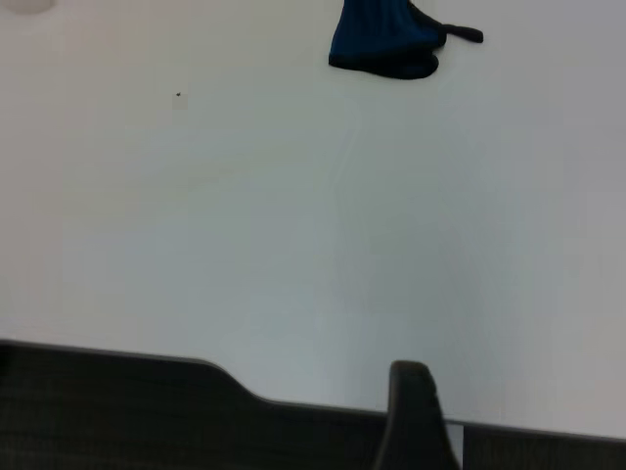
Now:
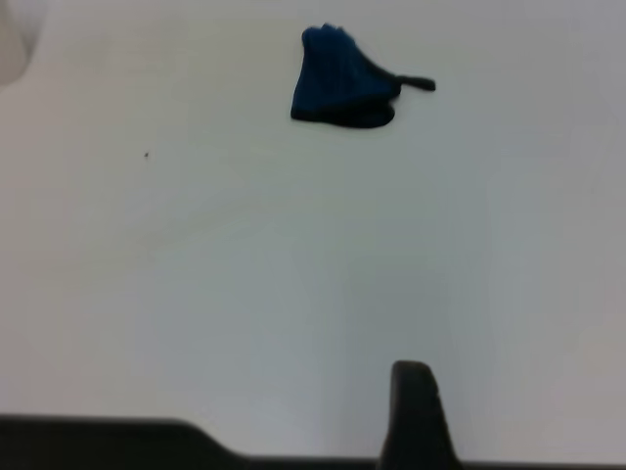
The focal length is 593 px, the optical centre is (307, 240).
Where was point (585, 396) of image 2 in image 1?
[610, 372]
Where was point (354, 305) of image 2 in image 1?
[380, 263]
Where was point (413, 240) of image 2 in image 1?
[446, 201]
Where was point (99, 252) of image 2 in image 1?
[126, 192]
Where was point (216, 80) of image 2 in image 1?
[252, 19]
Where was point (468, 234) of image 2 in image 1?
[503, 198]
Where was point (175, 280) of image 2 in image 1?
[201, 226]
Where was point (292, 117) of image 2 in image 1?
[330, 63]
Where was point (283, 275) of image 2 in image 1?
[309, 229]
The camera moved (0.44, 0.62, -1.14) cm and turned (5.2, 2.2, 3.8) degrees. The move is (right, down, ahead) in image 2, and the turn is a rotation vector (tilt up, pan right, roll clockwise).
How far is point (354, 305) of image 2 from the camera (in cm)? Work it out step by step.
Same point in image 1: (380, 263)
Lens distortion: small
Corrected for the turn = (380, 263) rotated by (-5.2, -2.2, -3.8) degrees = (361, 313)
Disparity in y = 313 − 305 = 8 px, too small to triangulate
Depth by eye ≈ 51.2 cm
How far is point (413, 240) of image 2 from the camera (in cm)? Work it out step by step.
Same point in image 1: (446, 201)
Lens distortion: small
Corrected for the turn = (446, 201) rotated by (-5.2, -2.2, -3.8) degrees = (421, 247)
Disparity in x = 421 − 413 = 8 px, too small to triangulate
Depth by eye ≈ 54.2 cm
